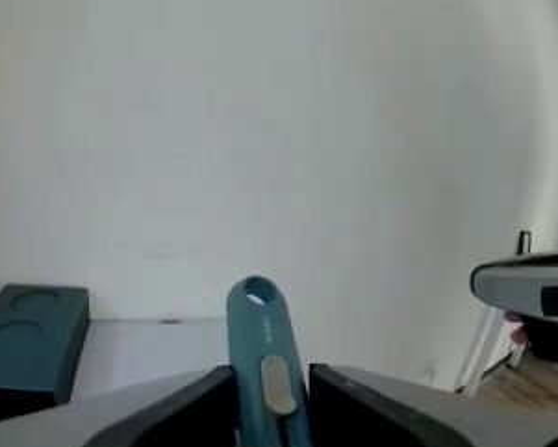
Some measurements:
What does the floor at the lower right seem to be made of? The floor seems to be made of wood.
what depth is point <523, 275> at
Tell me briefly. That's 14.8 cm.
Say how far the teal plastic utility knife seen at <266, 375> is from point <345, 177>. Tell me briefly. Around 52.9 cm.
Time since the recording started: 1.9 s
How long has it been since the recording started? It has been 1.9 s since the recording started.
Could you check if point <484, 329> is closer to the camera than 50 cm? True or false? False.
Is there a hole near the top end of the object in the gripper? Yes, there is a hole near its top end.
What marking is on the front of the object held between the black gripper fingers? Small, faint vertical lettering
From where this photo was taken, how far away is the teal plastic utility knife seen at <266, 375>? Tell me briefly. About 9.6 cm from the camera.
